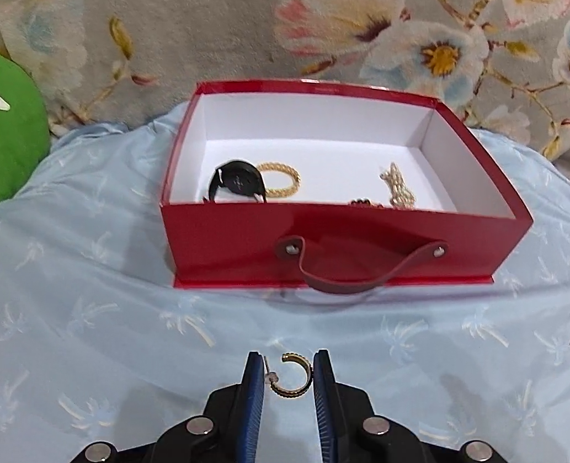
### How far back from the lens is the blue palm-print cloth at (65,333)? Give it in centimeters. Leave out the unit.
23.0

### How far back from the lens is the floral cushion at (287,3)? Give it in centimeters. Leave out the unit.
38.5

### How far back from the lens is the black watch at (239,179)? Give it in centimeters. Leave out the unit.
35.3

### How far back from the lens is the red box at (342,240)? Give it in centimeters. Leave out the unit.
25.9

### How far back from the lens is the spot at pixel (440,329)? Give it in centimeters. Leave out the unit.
26.6

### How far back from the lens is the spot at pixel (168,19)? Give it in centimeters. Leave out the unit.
38.1

